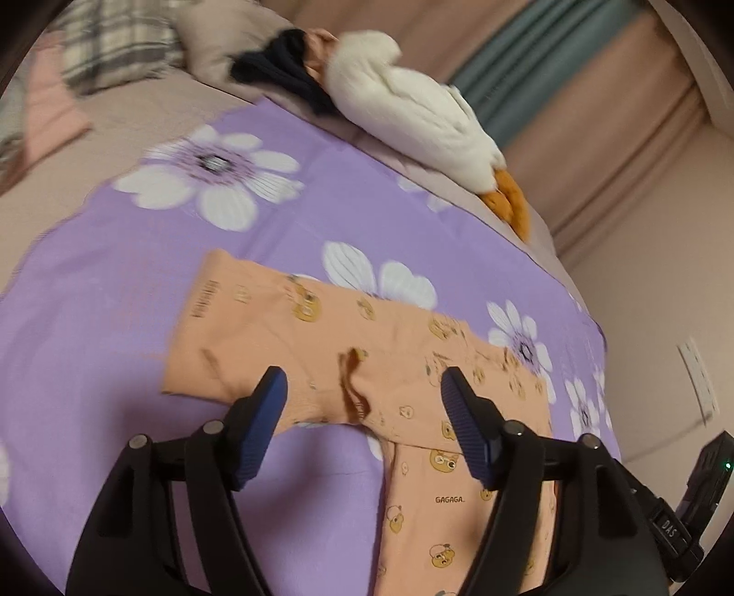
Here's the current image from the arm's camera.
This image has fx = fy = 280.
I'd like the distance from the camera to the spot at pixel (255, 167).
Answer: about 33.4 centimeters
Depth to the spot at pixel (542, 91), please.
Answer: about 84.8 centimeters
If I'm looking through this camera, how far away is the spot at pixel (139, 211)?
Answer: about 19.2 centimeters
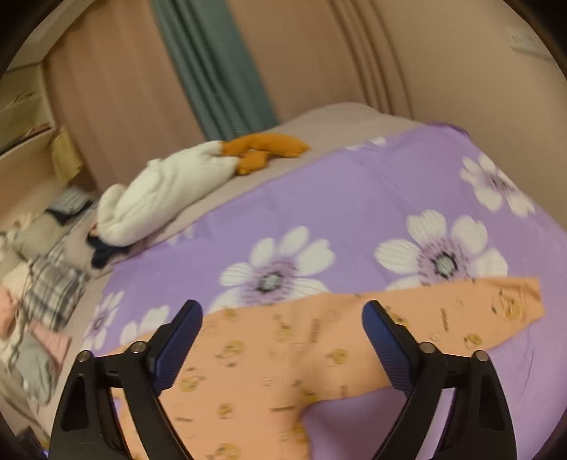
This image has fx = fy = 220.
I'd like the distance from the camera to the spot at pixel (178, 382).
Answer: about 26.6 centimeters
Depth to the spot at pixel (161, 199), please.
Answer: about 57.2 centimeters
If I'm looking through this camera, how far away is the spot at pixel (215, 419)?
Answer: about 20.5 centimeters
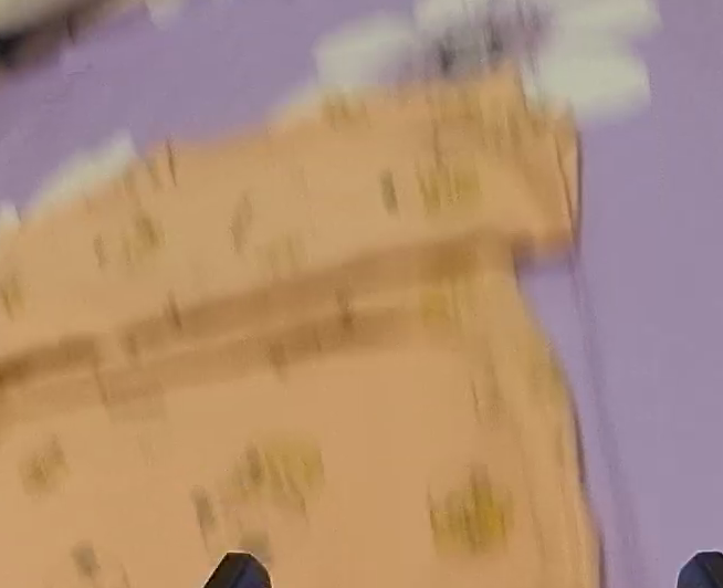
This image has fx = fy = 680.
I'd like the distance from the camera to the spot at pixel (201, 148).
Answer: about 42.7 centimeters
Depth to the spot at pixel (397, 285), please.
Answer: about 26.5 centimeters
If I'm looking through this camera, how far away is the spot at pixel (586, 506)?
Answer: about 18.0 centimeters
